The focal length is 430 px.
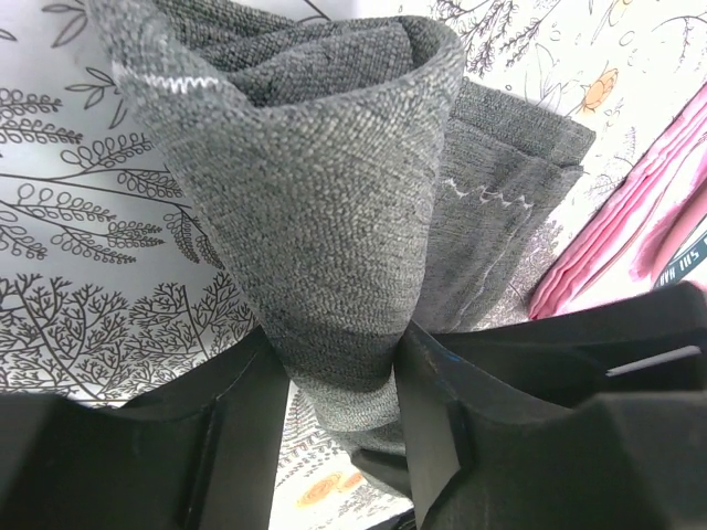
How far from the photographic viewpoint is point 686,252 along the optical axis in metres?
0.454

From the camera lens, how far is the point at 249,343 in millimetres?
109

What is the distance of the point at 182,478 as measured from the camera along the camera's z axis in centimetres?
5.6

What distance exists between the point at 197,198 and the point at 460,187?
0.334 feet

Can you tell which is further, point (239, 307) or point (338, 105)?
point (239, 307)

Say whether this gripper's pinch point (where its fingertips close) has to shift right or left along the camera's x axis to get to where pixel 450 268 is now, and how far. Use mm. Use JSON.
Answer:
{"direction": "right", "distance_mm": 46}

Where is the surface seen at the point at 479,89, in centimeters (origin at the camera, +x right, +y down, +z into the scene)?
(4.2, -5.6, 13.4)

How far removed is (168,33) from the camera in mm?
66

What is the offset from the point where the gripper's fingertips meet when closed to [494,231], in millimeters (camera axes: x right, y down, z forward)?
(64, -34, 32)

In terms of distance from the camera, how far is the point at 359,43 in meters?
0.087

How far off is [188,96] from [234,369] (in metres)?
0.054

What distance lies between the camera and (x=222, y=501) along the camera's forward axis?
0.229 feet

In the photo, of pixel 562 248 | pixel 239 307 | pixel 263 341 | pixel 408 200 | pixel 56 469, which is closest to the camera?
pixel 56 469

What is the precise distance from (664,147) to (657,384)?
0.159 metres

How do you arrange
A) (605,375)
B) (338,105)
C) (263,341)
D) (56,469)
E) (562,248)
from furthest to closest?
(562,248) > (605,375) > (263,341) > (338,105) > (56,469)

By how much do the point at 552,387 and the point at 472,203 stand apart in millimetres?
78

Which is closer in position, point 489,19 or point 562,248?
point 489,19

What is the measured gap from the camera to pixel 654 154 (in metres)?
0.248

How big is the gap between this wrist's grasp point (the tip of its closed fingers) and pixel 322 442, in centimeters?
11.9

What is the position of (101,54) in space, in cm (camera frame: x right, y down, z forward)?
(-4.3, -3.8, 7.5)

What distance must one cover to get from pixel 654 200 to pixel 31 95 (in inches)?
12.63

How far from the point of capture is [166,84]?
6.5 centimetres

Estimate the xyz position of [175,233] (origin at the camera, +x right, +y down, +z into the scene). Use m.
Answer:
(-0.041, -0.009, 0.105)

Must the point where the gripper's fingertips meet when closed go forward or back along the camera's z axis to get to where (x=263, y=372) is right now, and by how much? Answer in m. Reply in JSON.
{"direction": "back", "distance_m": 0.052}

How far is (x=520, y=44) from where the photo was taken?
0.437 feet

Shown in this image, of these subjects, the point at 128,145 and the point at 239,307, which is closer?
the point at 128,145

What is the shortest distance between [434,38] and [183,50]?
0.163ft
